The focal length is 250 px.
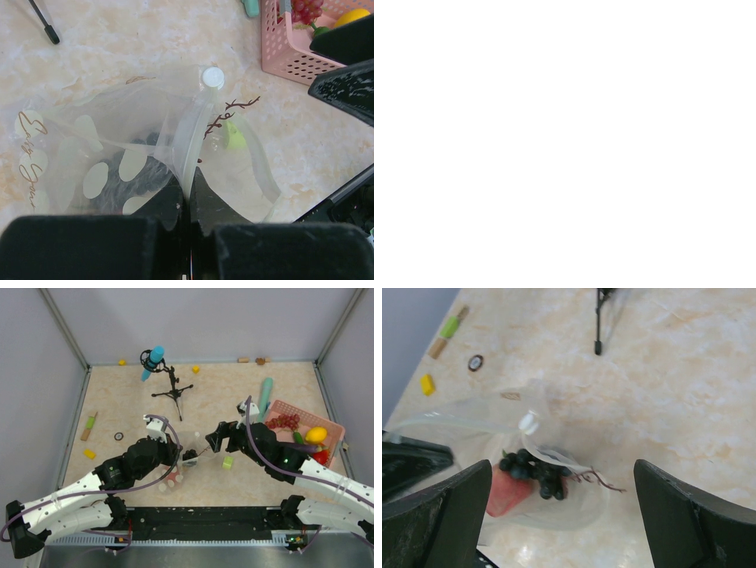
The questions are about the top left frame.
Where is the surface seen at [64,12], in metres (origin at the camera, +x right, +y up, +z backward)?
(-0.168, 0.175, -0.344)

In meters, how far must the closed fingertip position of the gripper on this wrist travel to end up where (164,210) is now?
0.067

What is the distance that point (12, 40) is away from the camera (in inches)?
12.29

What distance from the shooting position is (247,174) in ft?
1.271

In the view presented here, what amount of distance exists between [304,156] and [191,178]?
378 millimetres

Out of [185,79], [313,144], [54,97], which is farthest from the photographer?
[313,144]

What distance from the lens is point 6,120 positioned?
28.8 cm

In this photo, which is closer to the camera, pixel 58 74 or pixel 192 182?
pixel 192 182

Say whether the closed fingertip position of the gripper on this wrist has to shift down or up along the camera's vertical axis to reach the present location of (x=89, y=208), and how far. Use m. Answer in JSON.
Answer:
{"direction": "down", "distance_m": 0.057}

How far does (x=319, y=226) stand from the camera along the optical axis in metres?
0.033

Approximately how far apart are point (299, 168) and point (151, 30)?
33.0cm

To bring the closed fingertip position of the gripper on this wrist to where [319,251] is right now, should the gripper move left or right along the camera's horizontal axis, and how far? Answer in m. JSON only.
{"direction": "right", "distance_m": 0.016}

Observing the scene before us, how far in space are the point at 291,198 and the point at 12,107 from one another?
0.411m

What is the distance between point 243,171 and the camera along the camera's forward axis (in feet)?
1.265

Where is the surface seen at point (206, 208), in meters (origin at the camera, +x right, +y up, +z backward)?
(0.007, -0.023, -0.085)

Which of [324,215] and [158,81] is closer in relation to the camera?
[158,81]

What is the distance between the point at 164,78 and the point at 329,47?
0.224 metres

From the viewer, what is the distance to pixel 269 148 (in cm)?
41.5

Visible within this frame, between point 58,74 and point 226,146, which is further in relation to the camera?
point 226,146

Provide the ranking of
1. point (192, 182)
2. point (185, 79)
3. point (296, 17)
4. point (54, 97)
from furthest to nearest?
point (296, 17)
point (185, 79)
point (54, 97)
point (192, 182)

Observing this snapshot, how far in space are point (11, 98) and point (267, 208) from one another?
1.234ft

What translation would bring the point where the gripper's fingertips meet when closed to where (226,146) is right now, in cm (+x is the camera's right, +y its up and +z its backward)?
(5.8, 1.0, -23.0)

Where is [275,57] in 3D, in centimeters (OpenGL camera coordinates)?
(14.4, 13.4, -40.5)

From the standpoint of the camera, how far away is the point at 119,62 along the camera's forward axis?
1.167 feet

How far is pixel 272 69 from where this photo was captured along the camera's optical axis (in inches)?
17.11

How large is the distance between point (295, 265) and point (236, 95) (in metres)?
0.401

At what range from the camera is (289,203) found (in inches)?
15.82
